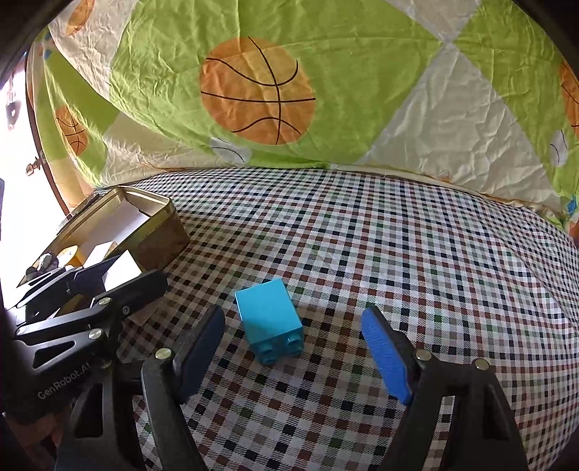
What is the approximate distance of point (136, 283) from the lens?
105 mm

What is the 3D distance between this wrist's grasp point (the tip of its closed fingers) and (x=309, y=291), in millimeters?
40

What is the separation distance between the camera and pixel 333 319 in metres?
0.15

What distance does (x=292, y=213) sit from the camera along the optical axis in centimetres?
23.9

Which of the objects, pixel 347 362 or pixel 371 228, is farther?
pixel 371 228

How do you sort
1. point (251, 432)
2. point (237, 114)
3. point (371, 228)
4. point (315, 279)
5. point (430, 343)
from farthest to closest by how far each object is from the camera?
point (237, 114)
point (371, 228)
point (315, 279)
point (430, 343)
point (251, 432)

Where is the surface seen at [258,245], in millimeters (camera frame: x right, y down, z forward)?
(-32, -4, 209)

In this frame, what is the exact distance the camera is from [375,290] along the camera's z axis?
160 millimetres

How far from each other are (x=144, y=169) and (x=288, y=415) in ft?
1.59

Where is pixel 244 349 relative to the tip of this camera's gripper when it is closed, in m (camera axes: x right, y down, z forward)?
(-0.033, 0.030, 0.007)

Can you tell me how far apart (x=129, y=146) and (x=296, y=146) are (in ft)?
1.15

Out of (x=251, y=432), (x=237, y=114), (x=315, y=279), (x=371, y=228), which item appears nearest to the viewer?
(x=251, y=432)

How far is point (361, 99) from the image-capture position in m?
0.21

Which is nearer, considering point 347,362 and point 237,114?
point 347,362

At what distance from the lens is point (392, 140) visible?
0.23 meters

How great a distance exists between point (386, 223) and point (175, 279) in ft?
0.70

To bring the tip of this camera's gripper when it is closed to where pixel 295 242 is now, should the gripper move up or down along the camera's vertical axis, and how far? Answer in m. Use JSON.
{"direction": "up", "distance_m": 0.043}

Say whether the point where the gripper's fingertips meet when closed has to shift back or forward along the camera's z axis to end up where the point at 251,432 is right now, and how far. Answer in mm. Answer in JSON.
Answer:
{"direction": "back", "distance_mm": 35}

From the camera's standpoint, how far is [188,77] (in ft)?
0.70

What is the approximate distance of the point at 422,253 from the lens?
18.1 cm

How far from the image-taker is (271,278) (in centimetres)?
17.8

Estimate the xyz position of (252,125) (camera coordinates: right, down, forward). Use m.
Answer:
(-0.053, -0.164, 0.258)

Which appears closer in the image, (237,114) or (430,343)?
(430,343)

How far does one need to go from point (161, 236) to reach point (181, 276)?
4.3 centimetres

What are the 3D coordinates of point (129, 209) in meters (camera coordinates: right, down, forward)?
(-0.242, -0.058, 0.261)

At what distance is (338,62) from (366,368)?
289 millimetres

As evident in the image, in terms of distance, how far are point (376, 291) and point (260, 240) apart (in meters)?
0.12
